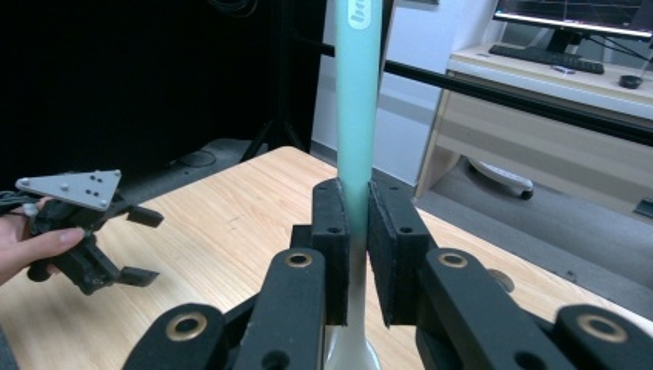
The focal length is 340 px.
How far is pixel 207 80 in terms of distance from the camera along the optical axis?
5.381 feet

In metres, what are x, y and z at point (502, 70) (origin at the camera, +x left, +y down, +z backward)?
(-0.701, -0.453, -1.318)

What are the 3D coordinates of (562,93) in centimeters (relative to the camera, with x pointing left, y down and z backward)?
(-86.0, -33.2, -120.5)

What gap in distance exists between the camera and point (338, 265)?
0.254 ft

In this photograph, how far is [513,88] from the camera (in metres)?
1.306

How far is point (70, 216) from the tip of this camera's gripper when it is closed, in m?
0.353

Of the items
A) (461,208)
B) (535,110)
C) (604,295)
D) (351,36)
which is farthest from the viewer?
(461,208)

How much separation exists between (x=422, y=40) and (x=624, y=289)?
1342mm

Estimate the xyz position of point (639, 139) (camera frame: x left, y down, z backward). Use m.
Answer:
(-0.845, -0.121, -0.895)

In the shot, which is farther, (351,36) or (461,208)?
(461,208)

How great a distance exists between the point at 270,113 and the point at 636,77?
4.978ft

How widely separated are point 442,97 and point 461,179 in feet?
2.282

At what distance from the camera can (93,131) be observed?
4.285 feet

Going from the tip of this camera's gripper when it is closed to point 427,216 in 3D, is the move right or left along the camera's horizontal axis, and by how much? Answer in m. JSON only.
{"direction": "right", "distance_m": 0.189}

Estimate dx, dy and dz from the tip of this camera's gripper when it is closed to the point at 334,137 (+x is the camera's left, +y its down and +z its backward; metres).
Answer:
(-0.045, -0.281, -1.859)

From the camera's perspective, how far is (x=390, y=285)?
0.258 ft

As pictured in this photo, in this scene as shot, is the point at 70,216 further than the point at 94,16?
No

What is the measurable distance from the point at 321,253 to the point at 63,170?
1.572 m

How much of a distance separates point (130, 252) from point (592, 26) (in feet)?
5.696

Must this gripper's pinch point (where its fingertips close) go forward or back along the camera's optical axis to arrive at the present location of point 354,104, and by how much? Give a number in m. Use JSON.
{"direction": "back", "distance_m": 0.025}

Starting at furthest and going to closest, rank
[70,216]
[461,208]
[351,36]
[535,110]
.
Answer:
1. [461,208]
2. [535,110]
3. [70,216]
4. [351,36]

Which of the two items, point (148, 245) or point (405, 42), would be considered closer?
point (148, 245)

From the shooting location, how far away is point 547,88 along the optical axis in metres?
1.231

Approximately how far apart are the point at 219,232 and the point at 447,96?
1286 millimetres

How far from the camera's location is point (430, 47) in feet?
4.769

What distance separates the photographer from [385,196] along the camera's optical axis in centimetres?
9.3

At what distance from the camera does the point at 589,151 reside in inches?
49.18
